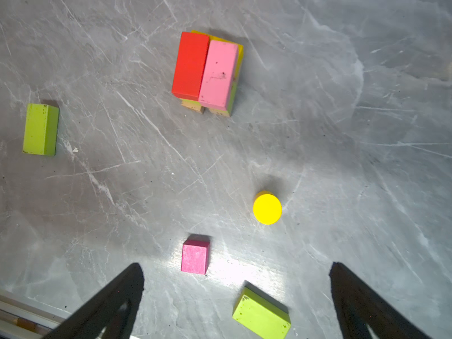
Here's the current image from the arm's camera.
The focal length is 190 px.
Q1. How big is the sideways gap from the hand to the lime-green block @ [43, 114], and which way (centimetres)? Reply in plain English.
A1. Seen from the wrist camera, the lime-green block @ [43, 114] is offset from the fingertips by 24.1 centimetres to the left.

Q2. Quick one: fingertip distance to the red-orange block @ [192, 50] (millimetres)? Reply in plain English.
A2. Measured from the fingertips, the red-orange block @ [192, 50] is 193 millimetres away.

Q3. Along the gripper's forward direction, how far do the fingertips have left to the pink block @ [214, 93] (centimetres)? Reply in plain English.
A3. Along the tool axis, the pink block @ [214, 93] sits beyond the tool tip by 13.9 centimetres.

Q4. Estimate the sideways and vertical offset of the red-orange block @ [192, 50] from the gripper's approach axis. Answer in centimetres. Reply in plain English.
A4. Aligning the claw with the red-orange block @ [192, 50] in the tool frame takes 4.2 centimetres to the left and 9.8 centimetres up.

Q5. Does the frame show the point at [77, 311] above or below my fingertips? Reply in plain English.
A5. In the frame, the point at [77, 311] is below the fingertips.

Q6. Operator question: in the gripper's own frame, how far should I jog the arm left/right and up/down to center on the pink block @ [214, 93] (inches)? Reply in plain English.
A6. The alignment correction needed for the pink block @ [214, 93] in the gripper's own frame is 0.7 inches to the left and 2.4 inches up.

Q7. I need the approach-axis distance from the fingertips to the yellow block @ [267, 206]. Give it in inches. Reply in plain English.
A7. Ignoring sideways offset, the yellow block @ [267, 206] is ahead of the fingertips along the gripper's axis by 3.8 inches.

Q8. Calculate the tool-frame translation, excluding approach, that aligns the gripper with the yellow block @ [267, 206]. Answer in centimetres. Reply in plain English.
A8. In the end effector's frame, pointing the fingers straight at the yellow block @ [267, 206] calls for a shift of 3.5 centimetres to the right and 3.9 centimetres down.

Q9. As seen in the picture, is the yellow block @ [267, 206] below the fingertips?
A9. No.

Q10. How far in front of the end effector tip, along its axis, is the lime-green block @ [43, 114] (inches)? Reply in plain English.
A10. The gripper's remaining advance to be level with the lime-green block @ [43, 114] is 7.2 inches.

